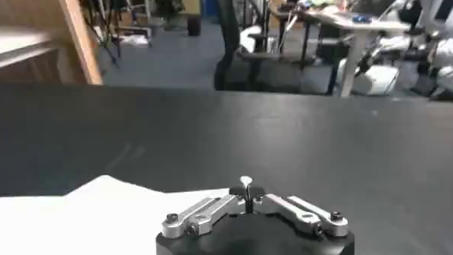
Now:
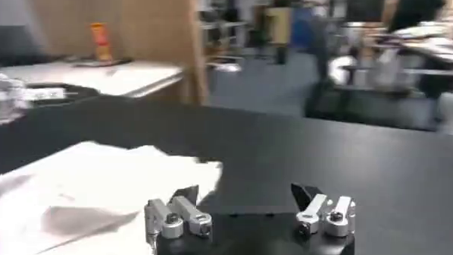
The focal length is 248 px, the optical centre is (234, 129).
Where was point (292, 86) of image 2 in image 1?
[206, 59]
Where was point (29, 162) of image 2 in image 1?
out of view
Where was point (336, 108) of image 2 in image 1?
[247, 78]
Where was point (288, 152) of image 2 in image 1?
[167, 140]
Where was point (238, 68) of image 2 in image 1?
[146, 40]
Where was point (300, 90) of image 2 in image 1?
[215, 63]
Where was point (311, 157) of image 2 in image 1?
[199, 143]
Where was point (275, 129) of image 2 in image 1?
[156, 107]
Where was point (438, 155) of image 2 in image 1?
[344, 122]
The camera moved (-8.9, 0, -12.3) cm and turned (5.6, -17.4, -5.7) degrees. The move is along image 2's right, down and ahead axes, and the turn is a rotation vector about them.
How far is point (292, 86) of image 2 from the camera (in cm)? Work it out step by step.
In image 1: (206, 59)
Lens distortion: small
With the camera's turn undone = (206, 59) rotated by (-5.6, 17.4, 5.7) degrees = (288, 85)
Shift in x = 288 - 292 = -4 px, too small to triangulate
Depth ~ 385.2 cm
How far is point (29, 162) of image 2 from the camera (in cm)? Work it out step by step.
In image 1: out of view, so can't triangulate
Depth ~ 45.5 cm
